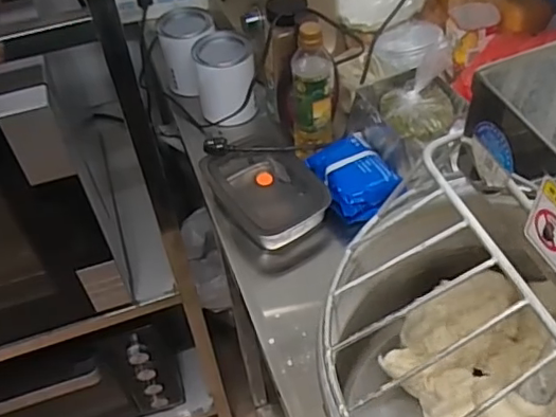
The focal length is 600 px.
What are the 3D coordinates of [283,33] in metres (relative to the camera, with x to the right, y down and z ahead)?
(0.008, -0.263, 0.902)

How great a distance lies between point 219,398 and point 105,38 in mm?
919

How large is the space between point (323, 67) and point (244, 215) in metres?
0.235

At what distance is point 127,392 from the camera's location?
1.263 meters

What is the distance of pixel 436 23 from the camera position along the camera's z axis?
107.5 centimetres

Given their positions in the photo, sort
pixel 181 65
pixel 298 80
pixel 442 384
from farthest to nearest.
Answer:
pixel 181 65
pixel 298 80
pixel 442 384

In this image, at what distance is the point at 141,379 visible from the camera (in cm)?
120.1

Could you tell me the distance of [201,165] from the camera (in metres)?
0.884

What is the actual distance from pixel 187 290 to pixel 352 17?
0.571 meters

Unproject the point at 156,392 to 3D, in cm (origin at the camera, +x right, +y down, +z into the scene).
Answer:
(-25.5, 38.4, 125.7)

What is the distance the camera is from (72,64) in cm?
123.9

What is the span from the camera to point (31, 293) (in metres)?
1.101

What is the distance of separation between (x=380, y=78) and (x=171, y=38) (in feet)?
1.186

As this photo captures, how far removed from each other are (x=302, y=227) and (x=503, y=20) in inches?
18.52

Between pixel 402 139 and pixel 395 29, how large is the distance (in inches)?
10.80

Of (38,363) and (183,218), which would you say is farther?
(183,218)

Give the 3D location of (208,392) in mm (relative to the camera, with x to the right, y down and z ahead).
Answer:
(-162, 426, 1394)

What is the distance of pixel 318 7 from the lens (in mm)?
1010

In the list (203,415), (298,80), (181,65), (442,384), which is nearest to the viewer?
(442,384)

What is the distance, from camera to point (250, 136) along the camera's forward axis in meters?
1.002

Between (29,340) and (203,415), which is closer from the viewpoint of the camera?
(29,340)

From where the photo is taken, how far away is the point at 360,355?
557 mm

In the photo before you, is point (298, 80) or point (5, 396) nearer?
point (298, 80)
